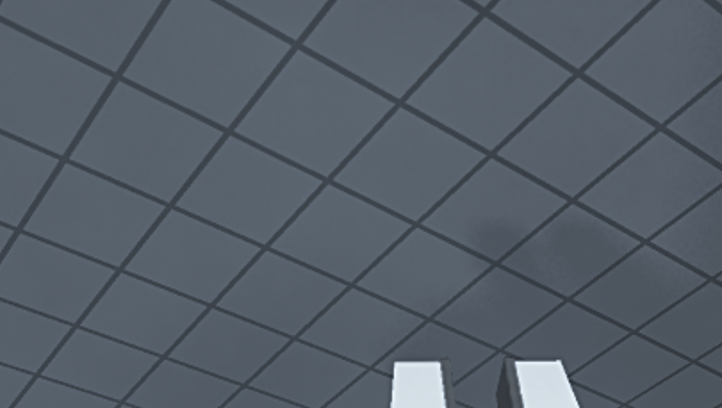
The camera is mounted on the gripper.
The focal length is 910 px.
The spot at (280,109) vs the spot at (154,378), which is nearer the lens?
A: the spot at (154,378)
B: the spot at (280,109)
B: the spot at (280,109)
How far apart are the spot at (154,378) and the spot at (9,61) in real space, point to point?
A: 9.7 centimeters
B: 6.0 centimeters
A: 9.7 centimeters
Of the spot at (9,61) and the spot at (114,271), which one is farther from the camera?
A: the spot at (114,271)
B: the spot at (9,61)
A: the spot at (114,271)
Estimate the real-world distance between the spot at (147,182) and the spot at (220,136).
1.9 centimeters
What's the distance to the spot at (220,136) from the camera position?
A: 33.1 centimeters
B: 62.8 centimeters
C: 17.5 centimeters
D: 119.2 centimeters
C: 17.5 centimeters
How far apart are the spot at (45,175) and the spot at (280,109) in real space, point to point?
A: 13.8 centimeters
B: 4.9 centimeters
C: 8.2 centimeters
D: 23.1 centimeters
B: 4.9 centimeters
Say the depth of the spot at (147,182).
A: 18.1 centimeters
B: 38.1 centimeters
A: 18.1 centimeters
